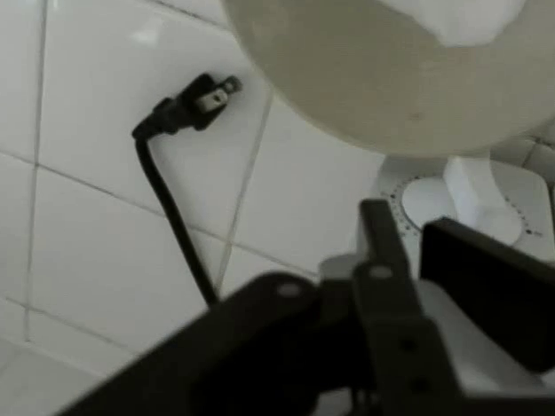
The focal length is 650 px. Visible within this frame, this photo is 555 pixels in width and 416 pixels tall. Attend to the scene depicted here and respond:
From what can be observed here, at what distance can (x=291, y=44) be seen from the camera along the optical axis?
22.2 centimetres

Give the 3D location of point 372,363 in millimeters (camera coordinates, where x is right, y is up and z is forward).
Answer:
(14, -22, 95)

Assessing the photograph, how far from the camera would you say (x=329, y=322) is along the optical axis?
0.122 m

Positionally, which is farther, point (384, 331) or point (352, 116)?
point (352, 116)

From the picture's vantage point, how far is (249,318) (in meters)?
0.113

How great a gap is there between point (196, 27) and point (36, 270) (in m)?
0.195

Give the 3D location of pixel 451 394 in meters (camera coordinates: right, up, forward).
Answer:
(0.023, -0.025, 0.088)

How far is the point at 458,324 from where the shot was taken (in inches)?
5.51

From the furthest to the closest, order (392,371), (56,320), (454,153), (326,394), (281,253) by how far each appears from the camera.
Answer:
(56,320)
(281,253)
(454,153)
(326,394)
(392,371)

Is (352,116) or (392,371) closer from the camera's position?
(392,371)

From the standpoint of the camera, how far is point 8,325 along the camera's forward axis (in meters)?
0.428

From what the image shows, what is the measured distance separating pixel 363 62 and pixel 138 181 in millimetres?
148

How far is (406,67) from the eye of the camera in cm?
23.5

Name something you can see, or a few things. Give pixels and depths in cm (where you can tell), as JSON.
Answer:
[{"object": "top knob", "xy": [478, 199]}, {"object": "unplugged black plug", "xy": [188, 109], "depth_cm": 27.3}]

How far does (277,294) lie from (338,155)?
181mm

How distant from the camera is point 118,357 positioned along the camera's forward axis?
413mm

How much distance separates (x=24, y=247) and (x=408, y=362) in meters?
0.334

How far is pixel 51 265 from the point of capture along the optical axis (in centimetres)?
38.7
